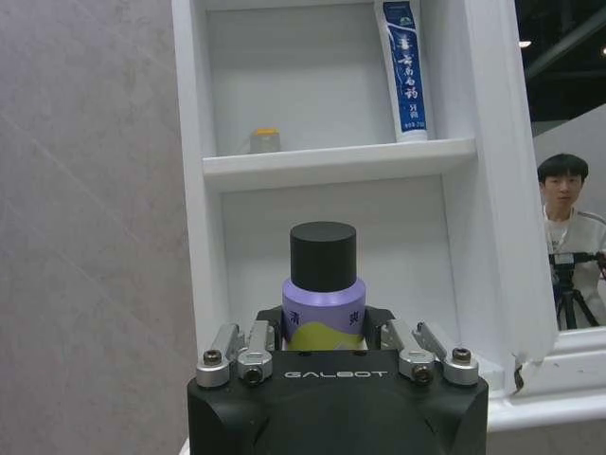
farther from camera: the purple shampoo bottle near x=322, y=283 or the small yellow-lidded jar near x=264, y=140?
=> The small yellow-lidded jar, it's more distant.
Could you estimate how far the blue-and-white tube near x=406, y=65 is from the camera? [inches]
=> Estimated at 15.7 inches.
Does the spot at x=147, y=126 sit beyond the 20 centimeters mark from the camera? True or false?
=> True
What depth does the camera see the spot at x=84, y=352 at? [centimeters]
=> Estimated at 43.0 centimeters.
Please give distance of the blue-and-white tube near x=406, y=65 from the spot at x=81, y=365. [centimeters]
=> My estimate is 49.9 centimeters.
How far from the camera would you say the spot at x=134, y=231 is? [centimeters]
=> It's 44.5 centimeters away.
